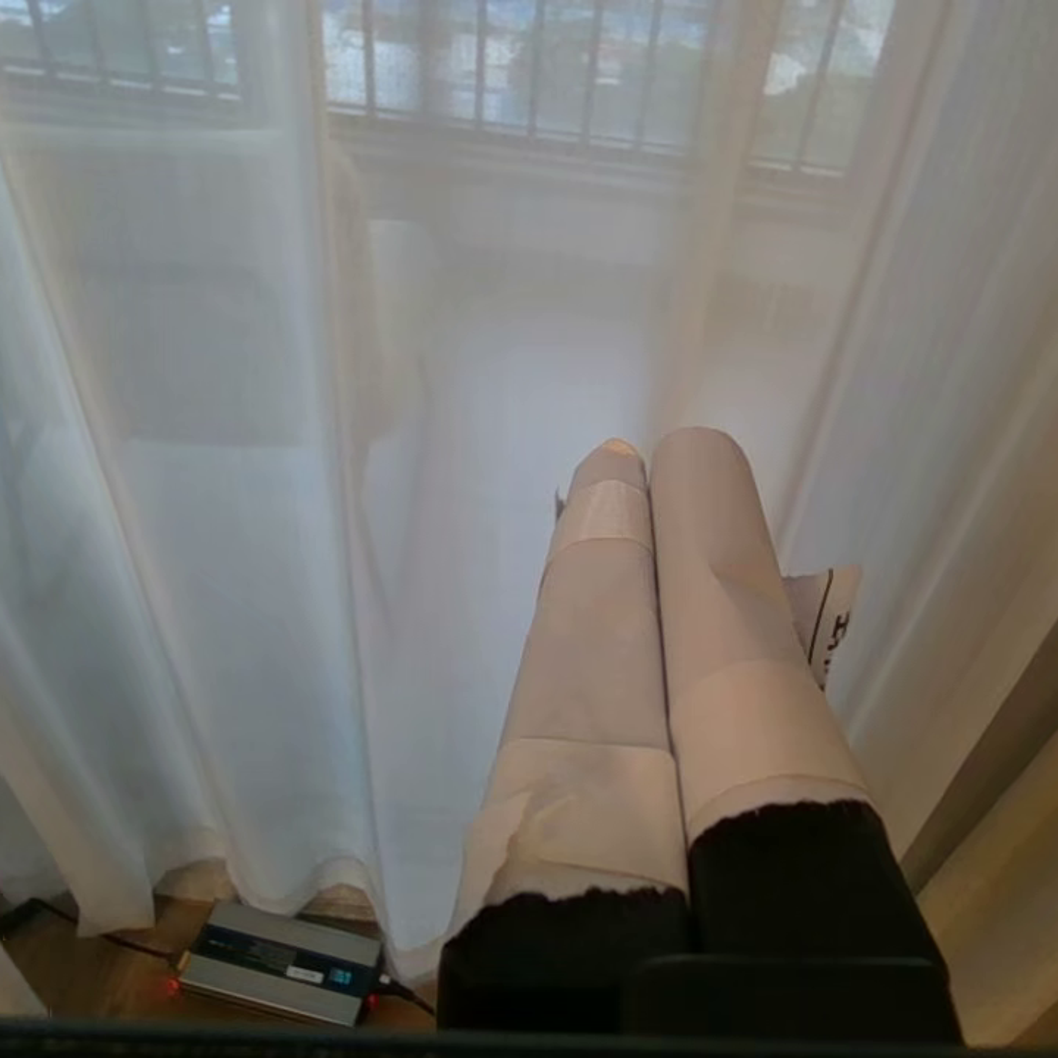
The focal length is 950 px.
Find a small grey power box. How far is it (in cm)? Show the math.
Location: (279, 961)
Endpoints: (193, 943), (375, 988)
Apparent span = √((375 − 193)² + (988 − 943)²) = 187 px
True span ≈ 22.4 cm
Distance = focal length × true span ÷ apparent span = 950 × 22.4 ÷ 187 = 113.8 cm
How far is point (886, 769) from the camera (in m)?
0.708
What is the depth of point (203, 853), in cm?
114.4
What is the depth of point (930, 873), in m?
0.728
